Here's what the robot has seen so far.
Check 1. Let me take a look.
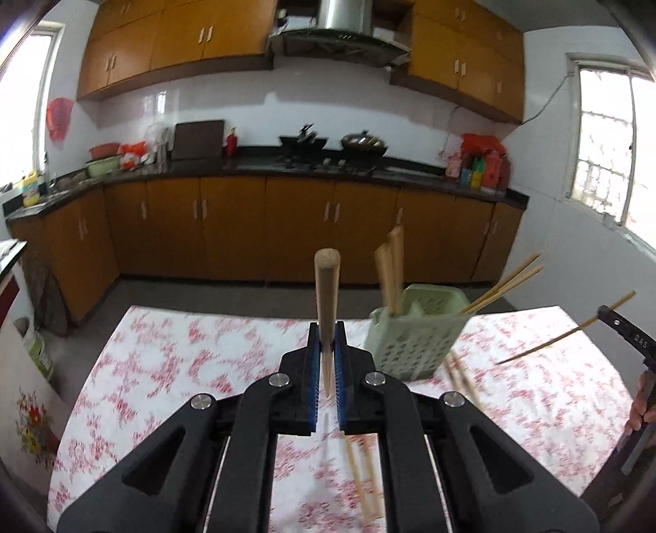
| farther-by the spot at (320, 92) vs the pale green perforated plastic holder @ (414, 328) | 122.0 cm. |
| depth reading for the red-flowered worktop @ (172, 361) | 32.3 cm. |
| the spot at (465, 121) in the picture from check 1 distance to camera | 167.7 cm. |
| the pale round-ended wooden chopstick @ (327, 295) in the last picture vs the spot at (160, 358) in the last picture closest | The pale round-ended wooden chopstick @ (327, 295) in the last picture. |
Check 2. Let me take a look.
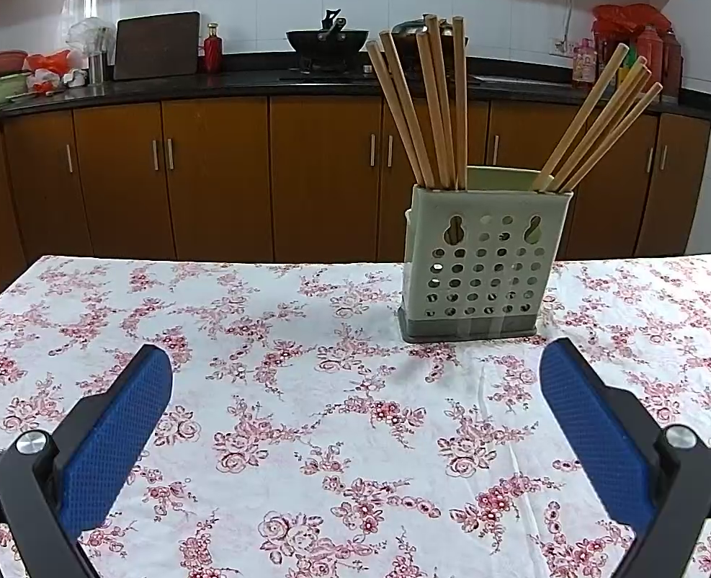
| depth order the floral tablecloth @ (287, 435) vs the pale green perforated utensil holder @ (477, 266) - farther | The pale green perforated utensil holder. |
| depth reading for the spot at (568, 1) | 163.3 cm. |
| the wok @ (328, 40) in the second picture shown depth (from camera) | 136.3 cm. |
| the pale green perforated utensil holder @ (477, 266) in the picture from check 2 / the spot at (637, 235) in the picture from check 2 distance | 173.7 cm. |
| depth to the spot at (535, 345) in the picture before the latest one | 42.7 cm. |
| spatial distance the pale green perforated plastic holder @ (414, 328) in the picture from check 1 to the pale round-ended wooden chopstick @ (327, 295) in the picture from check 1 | 22.8 cm. |
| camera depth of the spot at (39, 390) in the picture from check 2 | 28.7 cm. |
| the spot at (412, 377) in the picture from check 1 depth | 35.1 cm. |
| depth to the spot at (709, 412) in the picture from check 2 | 27.8 cm. |
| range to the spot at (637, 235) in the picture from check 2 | 165.8 cm. |
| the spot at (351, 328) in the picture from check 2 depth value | 40.4 cm. |
